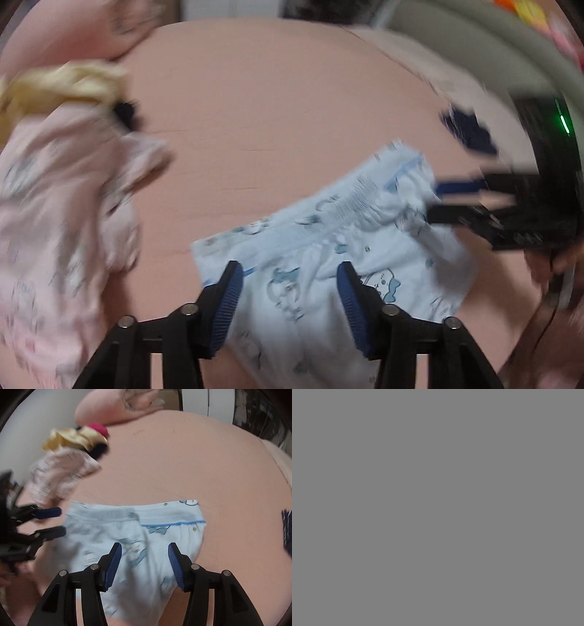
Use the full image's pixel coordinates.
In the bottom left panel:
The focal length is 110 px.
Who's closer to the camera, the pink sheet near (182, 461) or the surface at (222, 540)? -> The surface at (222, 540), it seems.
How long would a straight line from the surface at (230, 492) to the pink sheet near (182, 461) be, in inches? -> Roughly 4.3 in in a straight line.
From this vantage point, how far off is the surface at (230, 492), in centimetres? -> About 14.6 cm from the camera.
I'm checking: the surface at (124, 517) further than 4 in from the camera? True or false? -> True.
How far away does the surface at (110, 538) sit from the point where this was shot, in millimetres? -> Around 142 mm.
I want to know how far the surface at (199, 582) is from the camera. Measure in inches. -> Estimated at 2.2 in.
